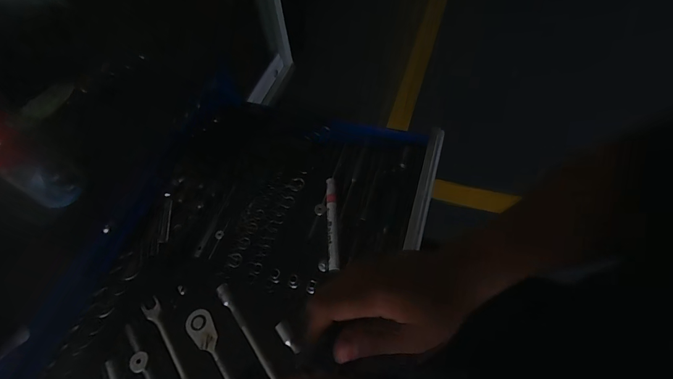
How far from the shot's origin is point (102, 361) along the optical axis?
441mm

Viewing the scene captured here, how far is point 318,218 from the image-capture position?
0.533 metres

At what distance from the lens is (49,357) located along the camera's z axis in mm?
435

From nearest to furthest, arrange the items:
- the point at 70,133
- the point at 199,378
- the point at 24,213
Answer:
the point at 199,378 → the point at 24,213 → the point at 70,133

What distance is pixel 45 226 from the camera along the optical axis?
0.485 meters

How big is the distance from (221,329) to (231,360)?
40 mm

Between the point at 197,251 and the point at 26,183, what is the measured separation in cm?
21.1

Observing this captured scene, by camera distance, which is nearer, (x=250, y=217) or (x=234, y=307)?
(x=234, y=307)

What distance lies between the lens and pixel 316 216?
0.535 m

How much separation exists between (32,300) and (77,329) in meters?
0.068

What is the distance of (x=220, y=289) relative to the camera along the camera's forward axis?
1.579 ft

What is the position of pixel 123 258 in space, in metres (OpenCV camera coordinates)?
(-0.293, 0.095, 0.505)

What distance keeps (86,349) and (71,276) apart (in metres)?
0.098

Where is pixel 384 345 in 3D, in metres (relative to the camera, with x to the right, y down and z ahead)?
(0.034, 0.109, 0.257)

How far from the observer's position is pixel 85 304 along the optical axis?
466mm

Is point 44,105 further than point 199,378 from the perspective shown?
Yes

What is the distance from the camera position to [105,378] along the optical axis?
0.431m

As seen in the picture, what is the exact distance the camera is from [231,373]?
1.404ft

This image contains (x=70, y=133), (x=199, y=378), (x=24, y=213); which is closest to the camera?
(x=199, y=378)

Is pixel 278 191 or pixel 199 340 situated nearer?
pixel 199 340

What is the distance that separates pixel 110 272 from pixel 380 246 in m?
0.364

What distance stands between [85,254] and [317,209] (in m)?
0.318

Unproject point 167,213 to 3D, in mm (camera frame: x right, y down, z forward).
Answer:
(-250, 36, 546)
